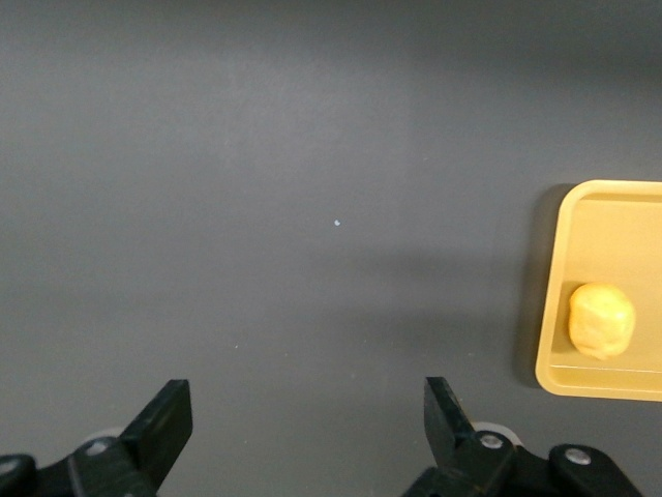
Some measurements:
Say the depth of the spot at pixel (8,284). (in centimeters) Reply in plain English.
It's about 53.5 cm away.
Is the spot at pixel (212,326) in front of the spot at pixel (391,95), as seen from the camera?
no
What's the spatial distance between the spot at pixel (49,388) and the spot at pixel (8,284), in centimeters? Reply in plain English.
I get 15.7 cm.
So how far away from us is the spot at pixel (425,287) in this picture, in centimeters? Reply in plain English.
It's 50.2 cm away.
